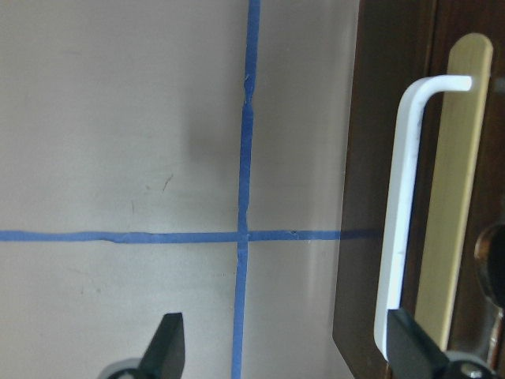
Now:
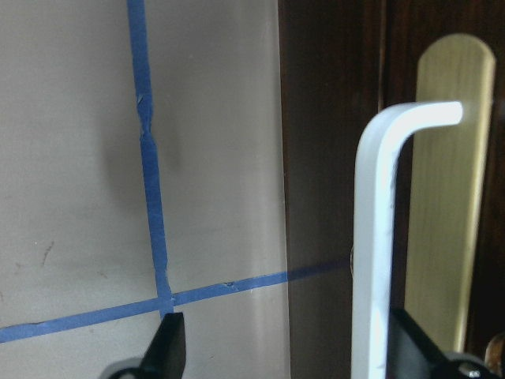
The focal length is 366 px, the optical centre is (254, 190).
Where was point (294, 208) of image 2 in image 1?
[353, 175]
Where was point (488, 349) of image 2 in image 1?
[477, 245]
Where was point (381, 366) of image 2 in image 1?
[401, 252]
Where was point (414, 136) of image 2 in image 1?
[442, 102]
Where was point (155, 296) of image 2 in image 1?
[236, 230]
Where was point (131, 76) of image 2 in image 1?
[243, 60]
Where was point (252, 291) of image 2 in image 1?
[309, 242]
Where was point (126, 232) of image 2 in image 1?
[223, 176]
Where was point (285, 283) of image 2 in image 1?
[337, 241]
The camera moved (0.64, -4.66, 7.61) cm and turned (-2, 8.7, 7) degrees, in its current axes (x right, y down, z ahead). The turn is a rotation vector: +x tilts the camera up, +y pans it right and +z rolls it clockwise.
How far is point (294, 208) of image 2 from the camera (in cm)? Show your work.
Match in image 1: (353, 175)
Lens distortion: small
Corrected for the turn = (353, 175) rotated by (2, -8.7, -7) degrees = (292, 154)
Parallax in y = 154 - 208 = -54 px
Pixels from centre = 154 - 190 = -36 px
Depth = (focal length * move down - pixels from centre * move ahead) / parallax = (366 * (-4.66) - (-36) * 7.61) / (-54) = (-1705.56 - (-273.96)) / (-54) = -1431.6 / (-54) = 26.5 cm
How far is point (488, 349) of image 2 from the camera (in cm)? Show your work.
Match in image 1: (477, 245)
Lens distortion: small
Corrected for the turn = (477, 245) rotated by (2, -8.7, -7) degrees = (410, 206)
Parallax in y = 206 - 349 = -143 px
Pixels from centre = 206 - 190 = 16 px
Depth = (focal length * move down - pixels from centre * move ahead) / parallax = (366 * (-4.66) - 16 * 7.61) / (-143) = (-1705.56 - 121.76) / (-143) = -1827.32 / (-143) = 12.8 cm
